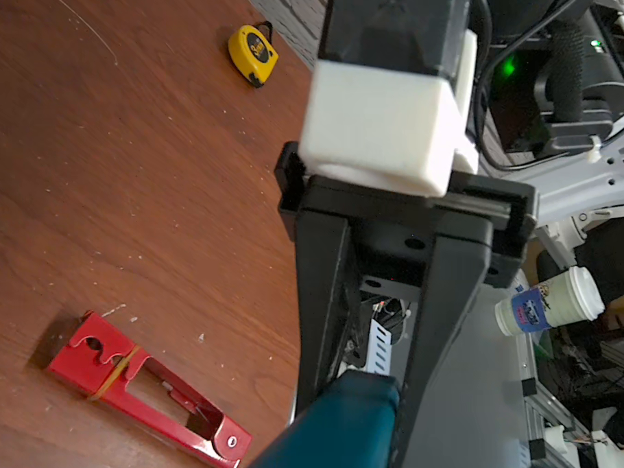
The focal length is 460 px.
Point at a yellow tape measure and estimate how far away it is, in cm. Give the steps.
Location: (255, 55)
Endpoints: (247, 26), (260, 86)
Size in the image = sqrt((260 - 247)^2 + (86 - 26)^2) = 61 px
Physical size: about 6.6 cm
Distance = focal length * physical size / size in the image = 460 * 6.6 / 61 = 49.8 cm
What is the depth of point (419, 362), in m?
0.16
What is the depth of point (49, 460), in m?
0.27
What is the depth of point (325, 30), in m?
0.10
